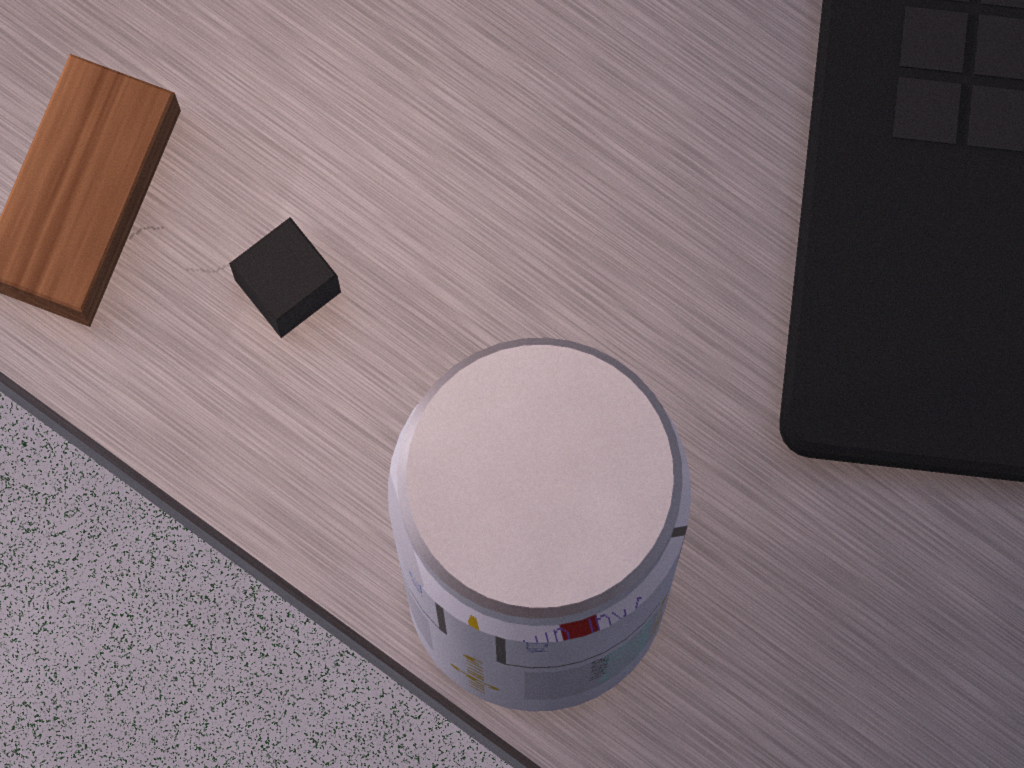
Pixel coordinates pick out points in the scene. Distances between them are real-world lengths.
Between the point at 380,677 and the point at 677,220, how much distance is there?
736 millimetres

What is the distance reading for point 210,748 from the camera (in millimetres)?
1617

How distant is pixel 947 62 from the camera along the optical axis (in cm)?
91.1

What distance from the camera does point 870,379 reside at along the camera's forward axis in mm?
895

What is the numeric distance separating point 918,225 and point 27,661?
80.9cm

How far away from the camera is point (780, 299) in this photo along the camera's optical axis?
2.990ft

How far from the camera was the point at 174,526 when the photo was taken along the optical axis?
163.8 cm

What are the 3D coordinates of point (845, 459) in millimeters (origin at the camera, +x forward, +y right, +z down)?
(897, 84, 19)

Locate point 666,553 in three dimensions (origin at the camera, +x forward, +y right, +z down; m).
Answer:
(0.762, 0.033, 0.036)

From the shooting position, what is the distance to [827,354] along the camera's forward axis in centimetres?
89.6

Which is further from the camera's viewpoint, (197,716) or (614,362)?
(197,716)

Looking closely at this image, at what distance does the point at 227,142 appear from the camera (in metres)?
0.92

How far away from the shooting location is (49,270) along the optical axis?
89.5 cm

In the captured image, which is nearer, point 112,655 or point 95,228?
point 95,228

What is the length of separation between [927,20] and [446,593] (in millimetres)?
239

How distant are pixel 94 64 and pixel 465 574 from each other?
0.739 feet

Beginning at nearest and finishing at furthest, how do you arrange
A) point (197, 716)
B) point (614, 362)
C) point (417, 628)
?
point (614, 362) → point (417, 628) → point (197, 716)
